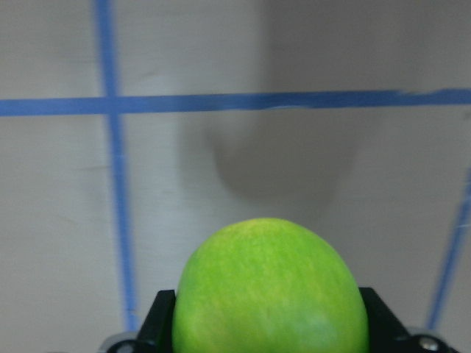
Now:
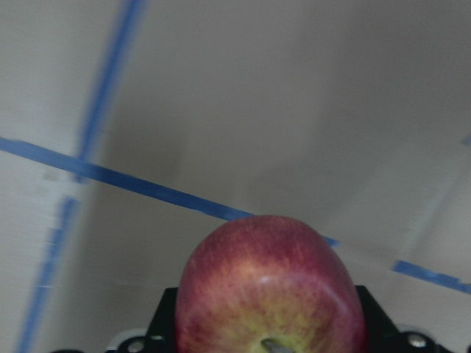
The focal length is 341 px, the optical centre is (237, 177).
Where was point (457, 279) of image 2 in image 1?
out of view
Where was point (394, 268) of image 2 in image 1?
out of view
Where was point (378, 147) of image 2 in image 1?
out of view
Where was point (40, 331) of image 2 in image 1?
out of view
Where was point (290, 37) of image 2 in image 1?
out of view
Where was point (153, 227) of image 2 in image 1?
out of view
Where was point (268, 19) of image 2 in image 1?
out of view
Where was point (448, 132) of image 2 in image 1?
out of view
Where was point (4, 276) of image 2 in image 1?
[445, 232]
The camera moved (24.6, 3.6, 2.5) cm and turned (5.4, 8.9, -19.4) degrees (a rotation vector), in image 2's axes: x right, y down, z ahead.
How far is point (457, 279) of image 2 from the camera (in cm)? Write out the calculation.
In image 1: out of view, so can't triangulate
Depth ~ 26.3 cm
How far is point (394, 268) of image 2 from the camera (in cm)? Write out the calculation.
In image 1: out of view, so can't triangulate
Depth ~ 25.6 cm
